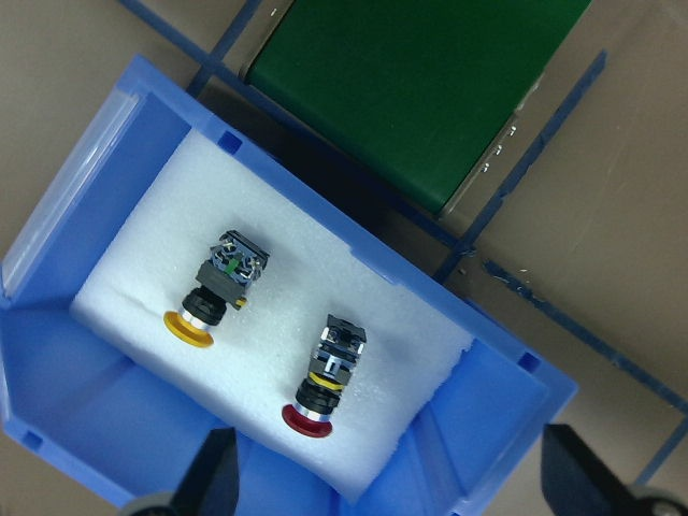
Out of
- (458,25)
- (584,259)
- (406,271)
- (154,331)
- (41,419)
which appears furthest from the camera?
(584,259)

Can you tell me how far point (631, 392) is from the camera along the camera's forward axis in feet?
1.33

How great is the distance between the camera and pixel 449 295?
10.01 inches

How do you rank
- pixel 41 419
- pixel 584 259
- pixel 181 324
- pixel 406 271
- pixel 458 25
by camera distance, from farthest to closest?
pixel 584 259 > pixel 181 324 > pixel 458 25 > pixel 41 419 > pixel 406 271

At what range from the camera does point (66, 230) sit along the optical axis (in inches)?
12.91

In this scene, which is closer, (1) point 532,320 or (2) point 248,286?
(2) point 248,286

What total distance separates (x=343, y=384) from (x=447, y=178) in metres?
0.15

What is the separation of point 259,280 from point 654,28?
1.154 ft

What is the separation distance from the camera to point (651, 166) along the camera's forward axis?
385 millimetres

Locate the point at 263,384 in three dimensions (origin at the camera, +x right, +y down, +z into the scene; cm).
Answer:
(-6.2, 9.3, 37.1)

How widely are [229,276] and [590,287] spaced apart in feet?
0.92

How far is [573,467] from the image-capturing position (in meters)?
0.12

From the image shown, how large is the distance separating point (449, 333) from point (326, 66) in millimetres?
205

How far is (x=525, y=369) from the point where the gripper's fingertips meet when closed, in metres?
0.13

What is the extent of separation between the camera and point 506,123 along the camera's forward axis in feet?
1.02

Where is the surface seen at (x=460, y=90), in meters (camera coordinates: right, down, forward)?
(0.071, -0.105, 0.309)

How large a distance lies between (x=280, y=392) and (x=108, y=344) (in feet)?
0.44

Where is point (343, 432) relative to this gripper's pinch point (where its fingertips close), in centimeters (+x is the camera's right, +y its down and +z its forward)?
(-1.5, 7.2, 21.3)

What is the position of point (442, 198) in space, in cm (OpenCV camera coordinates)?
(6.1, -3.9, 31.6)

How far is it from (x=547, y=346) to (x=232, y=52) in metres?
0.34

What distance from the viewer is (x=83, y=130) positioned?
0.38 meters

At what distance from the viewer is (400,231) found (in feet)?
1.28

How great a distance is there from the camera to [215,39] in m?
0.38

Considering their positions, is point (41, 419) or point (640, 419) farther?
point (640, 419)

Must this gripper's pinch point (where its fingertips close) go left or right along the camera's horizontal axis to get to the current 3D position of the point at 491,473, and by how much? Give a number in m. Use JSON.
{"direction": "right", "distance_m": 0.064}

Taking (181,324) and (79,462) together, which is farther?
(181,324)

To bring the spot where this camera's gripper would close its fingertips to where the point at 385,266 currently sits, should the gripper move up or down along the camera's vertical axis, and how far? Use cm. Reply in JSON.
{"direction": "up", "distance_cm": 5.4}
